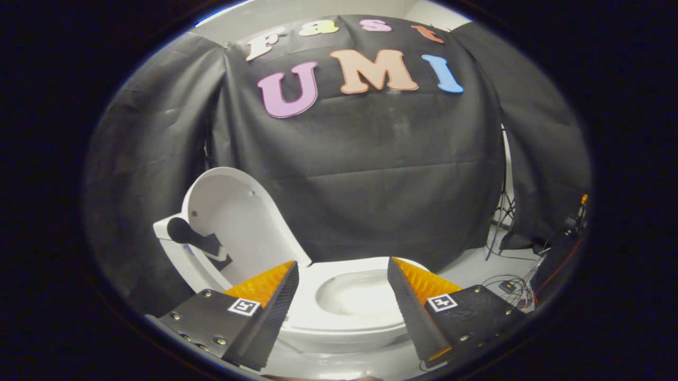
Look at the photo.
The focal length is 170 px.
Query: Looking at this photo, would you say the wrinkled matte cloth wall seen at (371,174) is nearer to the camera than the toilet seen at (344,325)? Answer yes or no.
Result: no
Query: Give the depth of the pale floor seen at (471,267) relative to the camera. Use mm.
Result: approximately 743 mm
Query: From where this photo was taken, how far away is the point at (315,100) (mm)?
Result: approximately 657 mm
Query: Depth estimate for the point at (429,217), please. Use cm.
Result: approximately 71.0 cm
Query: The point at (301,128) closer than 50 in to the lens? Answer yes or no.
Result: yes
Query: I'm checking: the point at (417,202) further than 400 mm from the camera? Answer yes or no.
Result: yes
